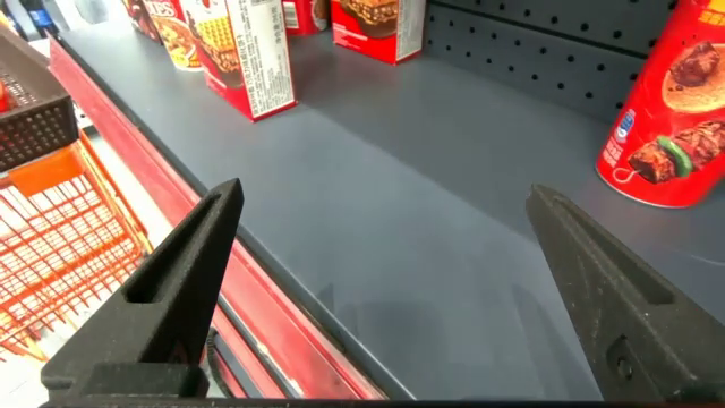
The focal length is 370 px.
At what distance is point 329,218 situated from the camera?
0.744 feet

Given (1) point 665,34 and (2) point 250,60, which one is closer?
(1) point 665,34

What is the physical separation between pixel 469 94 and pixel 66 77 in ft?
1.59

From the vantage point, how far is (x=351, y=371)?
16.2 centimetres

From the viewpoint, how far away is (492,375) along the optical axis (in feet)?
0.52

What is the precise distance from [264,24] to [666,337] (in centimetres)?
28.2

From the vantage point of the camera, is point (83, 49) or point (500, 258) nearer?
point (500, 258)

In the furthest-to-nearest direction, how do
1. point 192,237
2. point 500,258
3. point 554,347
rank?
point 500,258
point 554,347
point 192,237

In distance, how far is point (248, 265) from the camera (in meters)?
0.21

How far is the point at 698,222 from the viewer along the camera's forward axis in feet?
0.72

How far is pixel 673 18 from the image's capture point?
0.626ft

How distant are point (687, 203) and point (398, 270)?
18.5cm

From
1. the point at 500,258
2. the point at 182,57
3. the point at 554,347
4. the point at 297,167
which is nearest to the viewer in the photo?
the point at 554,347

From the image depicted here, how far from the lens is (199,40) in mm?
291

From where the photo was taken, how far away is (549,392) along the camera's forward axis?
6.05 inches

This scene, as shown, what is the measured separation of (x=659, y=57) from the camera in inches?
7.73

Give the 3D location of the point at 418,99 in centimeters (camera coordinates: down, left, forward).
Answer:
(-9.3, -5.1, 33.1)

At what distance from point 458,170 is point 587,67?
6.20 inches

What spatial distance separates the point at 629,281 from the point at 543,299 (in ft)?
0.36

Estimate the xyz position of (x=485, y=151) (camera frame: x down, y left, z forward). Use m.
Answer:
(-0.038, -0.091, 0.272)

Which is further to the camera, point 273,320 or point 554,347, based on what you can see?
point 273,320

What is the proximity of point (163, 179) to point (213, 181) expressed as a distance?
0.05 metres

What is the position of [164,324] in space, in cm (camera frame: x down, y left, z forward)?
(2.3, 3.8, 7.1)
